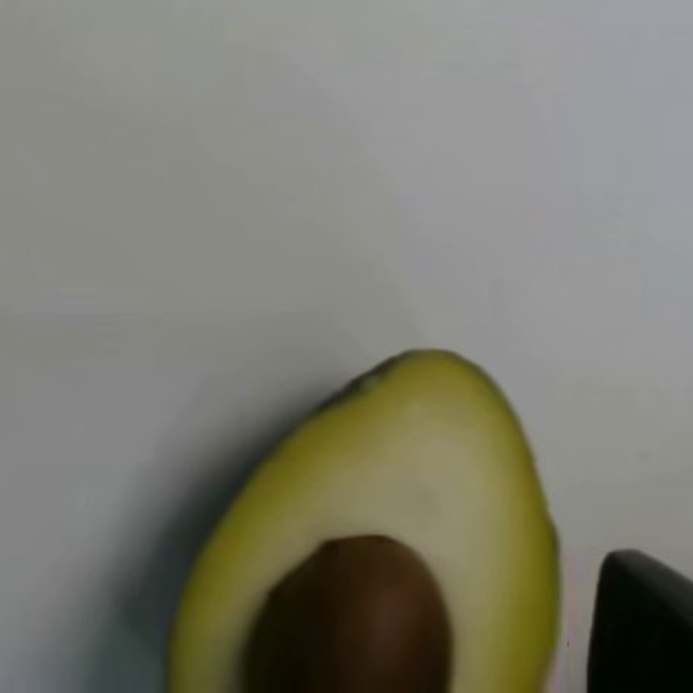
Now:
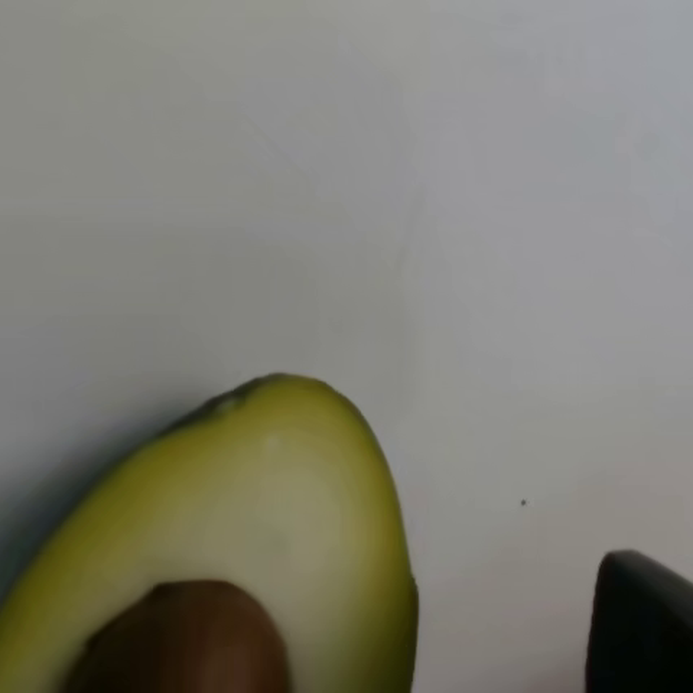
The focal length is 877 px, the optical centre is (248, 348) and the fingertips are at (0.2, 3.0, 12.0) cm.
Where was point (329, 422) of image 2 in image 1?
[464, 388]
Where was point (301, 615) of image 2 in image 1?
[452, 561]
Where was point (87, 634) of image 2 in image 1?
[268, 587]
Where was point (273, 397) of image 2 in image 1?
[411, 371]
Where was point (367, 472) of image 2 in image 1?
[502, 431]
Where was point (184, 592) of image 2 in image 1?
[349, 546]
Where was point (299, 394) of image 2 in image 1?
[433, 367]
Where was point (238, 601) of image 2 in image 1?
[397, 551]
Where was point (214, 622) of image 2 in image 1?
[378, 570]
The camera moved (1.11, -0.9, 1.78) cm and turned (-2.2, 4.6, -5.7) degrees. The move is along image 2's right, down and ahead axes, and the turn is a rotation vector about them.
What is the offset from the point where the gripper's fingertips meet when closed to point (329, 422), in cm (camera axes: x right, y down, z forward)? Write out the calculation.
In image 1: (464, 388)
Lens distortion: small
With the camera's turn undone = (464, 388) rotated by (2.2, -4.6, 5.7) degrees = (387, 371)
Disparity in x = 387 - 329 = 58 px
Pixels from centre = 387 - 248 = 139 px
Depth = (focal length × move right - pixels from centre × move ahead) / disparity = (877 × 1.11 - 139 × 1.78) / 58 = (973.47 - 247.42) / 58 = 726.05 / 58 = 12.5 cm
Right of the camera = (x - centre x) × depth / focal length = (329 - 248) × 12.5 / 877 = 1.2 cm
Down from the camera = (y - centre y) × depth / focal length = (422 - 348) × 12.5 / 877 = 1.1 cm
From the fingertips = (right, down, depth) - fingertips = (1.2, 1.1, 12.5) - (0.2, 3.0, 12.0) = (1.0, -1.9, 0.5) cm
Would closing now pinch that exact spot? maybe
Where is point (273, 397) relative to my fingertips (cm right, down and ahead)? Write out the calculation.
In image 1: (411, 371)
Lens distortion: small
With the camera's turn undone = (411, 371) rotated by (2.2, -4.6, 5.7) degrees = (338, 350)
Disparity in x = 338 - 273 = 65 px
Pixels from centre = 338 - 248 = 90 px
Depth = (focal length × move right - pixels from centre × move ahead) / disparity = (877 × 1.11 - 90 × 1.78) / 65 = (973.47 - 160.2) / 65 = 813.27 / 65 = 12.5 cm
Right of the camera = (x - centre x) × depth / focal length = (273 - 248) × 12.5 / 877 = 0.4 cm
Down from the camera = (y - centre y) × depth / focal length = (397 - 348) × 12.5 / 877 = 0.7 cm
From the fingertips = (right, down, depth) - fingertips = (0.4, 0.7, 12.5) - (0.2, 3.0, 12.0) = (0.2, -2.3, 0.5) cm
Would closing now pinch that exact spot? no
